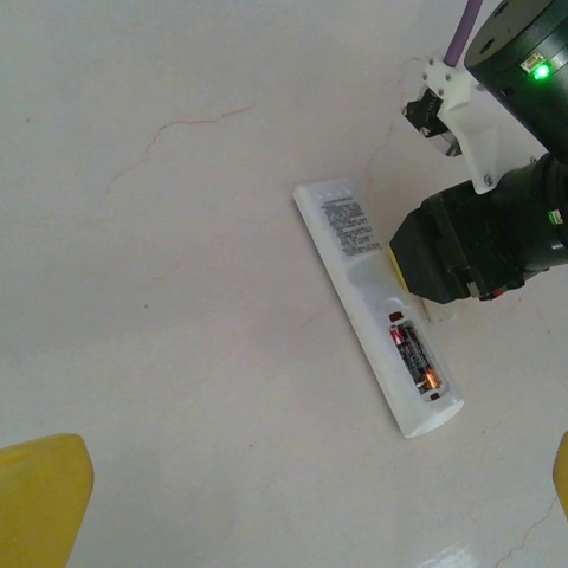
Which way to the white remote control near (352, 243) from the tool tip, left or right?

right

quick check: the dark batteries near (413, 357) left or right of the tool tip

right

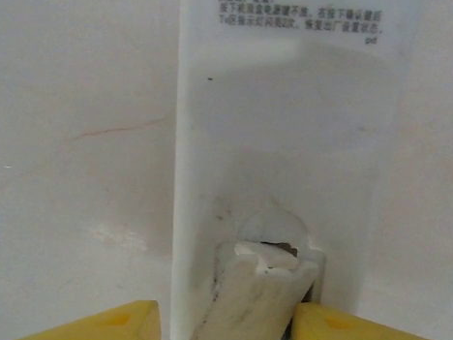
Which way to the remote control near (291, 97) from the tool tip, left or right?

right

